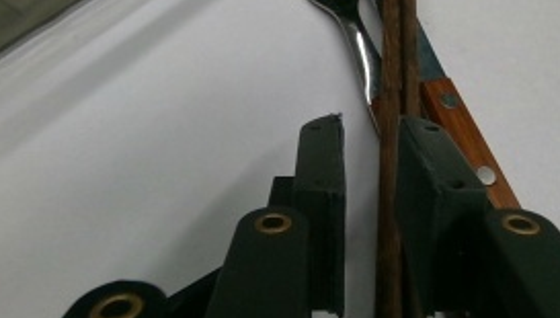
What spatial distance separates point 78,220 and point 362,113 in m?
0.091

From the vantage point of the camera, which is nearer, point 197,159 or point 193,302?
point 193,302

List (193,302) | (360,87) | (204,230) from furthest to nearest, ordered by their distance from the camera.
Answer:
(360,87) > (204,230) > (193,302)

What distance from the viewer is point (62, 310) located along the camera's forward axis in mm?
123

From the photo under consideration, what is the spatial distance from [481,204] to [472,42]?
0.365ft

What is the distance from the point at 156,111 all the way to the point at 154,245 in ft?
0.141

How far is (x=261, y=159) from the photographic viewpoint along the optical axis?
14.1cm

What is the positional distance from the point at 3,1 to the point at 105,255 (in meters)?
0.083

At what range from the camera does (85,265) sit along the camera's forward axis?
0.127 meters

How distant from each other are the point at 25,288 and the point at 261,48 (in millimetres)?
99

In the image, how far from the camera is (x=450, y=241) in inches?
2.92

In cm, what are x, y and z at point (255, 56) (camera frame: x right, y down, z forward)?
(-0.8, -3.6, 15.7)

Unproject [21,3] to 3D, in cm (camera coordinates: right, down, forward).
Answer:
(-8.0, -4.9, 14.5)

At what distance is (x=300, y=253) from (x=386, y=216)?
0.185 ft

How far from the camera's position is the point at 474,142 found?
134 mm

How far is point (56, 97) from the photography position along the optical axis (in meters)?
0.148

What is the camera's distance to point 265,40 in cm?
16.0

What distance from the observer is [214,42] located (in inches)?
6.26

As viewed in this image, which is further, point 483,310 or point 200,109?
point 200,109

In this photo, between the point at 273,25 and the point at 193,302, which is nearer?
the point at 193,302

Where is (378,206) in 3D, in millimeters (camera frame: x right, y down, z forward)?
(27, 13, 122)

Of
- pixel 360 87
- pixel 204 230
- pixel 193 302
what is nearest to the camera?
pixel 193 302

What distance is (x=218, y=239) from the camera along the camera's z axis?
0.428ft
